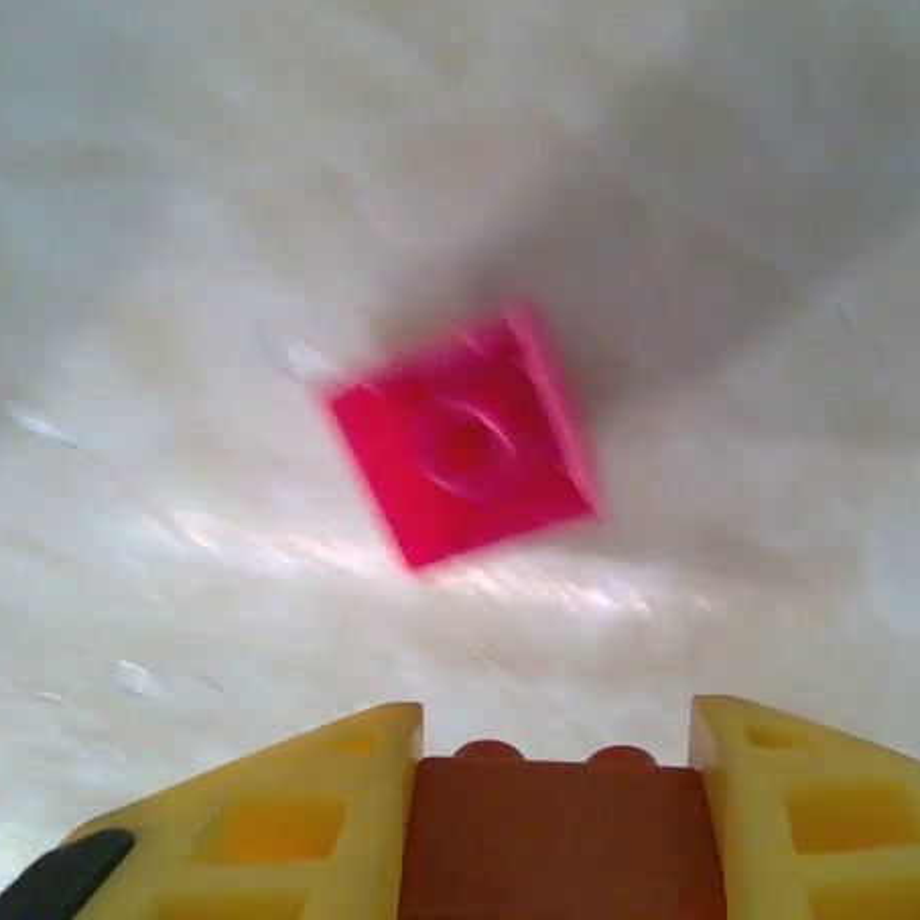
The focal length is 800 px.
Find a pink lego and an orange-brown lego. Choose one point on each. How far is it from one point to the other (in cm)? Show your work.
Pink lego: at (464, 457), depth ≈ 11.6 cm
Orange-brown lego: at (557, 843), depth ≈ 7.2 cm
Gap across the image ≈ 3.6 cm
Depth gap = 11.6 − 7.2 = 4.4 cm
Straight-line distance = √(gap across the image² + depth gap²) = √(3.6² + 4.4²) = 5.7 cm
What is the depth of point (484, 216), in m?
0.125
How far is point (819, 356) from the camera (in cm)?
12.7
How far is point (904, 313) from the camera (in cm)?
12.3
